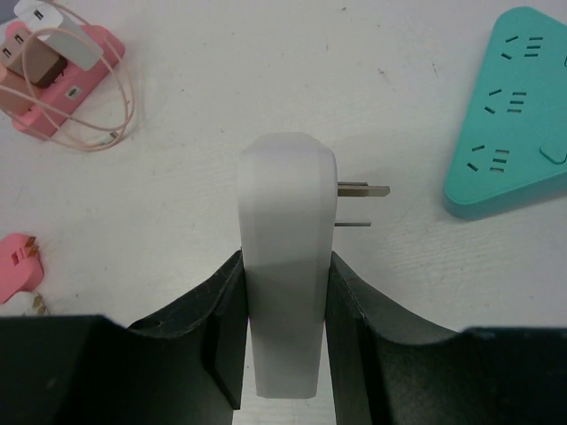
Query: Which of point [337, 27] and point [54, 79] is at the front, depth-wise?
Result: point [337, 27]
Query: Camera-to-point [204, 180] range?
Result: approximately 32.5 centimetres
Query: Of the two, point [441, 148] and point [161, 257], which is closest to the camera?
Result: point [441, 148]
Query: Compute the depth of point [195, 110] in camera coordinates.
Result: approximately 34.9 centimetres
Query: Distance of point [151, 142] from the lens?
Result: approximately 35.6 centimetres
Query: What distance is there between point [441, 148] and point [195, 110]?
Result: approximately 23.4 centimetres
Query: Give me the direct distance from point [204, 180] to point [161, 257].
Result: approximately 8.1 centimetres
Query: Measure how far point [151, 142] and point [337, 27] are from each other.
Result: approximately 21.4 centimetres
